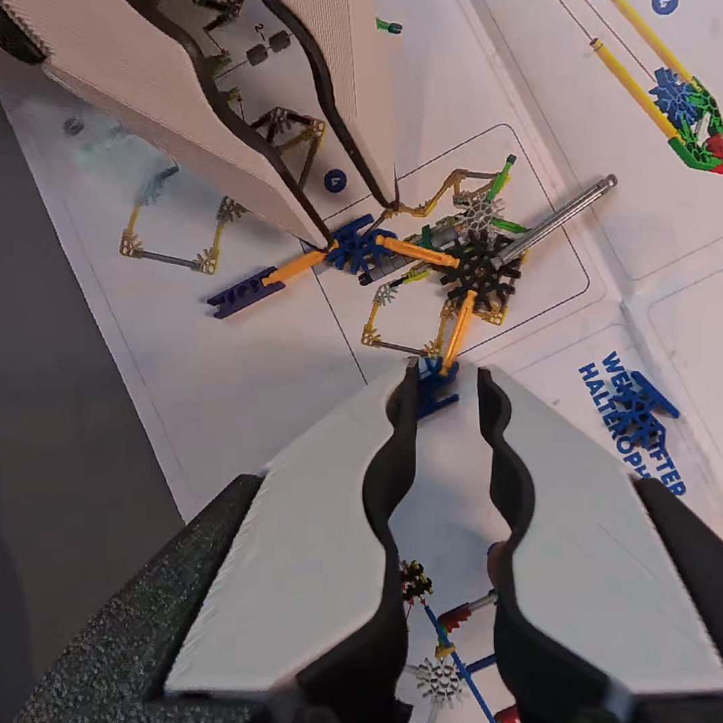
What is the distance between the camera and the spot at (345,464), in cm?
9.9 centimetres.
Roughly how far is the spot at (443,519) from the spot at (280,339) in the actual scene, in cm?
7.3 centimetres.
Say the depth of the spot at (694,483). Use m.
0.132 metres.
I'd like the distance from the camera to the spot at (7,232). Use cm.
20.3 centimetres.
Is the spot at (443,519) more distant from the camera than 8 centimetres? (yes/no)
Yes.
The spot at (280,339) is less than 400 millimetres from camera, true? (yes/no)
Yes.
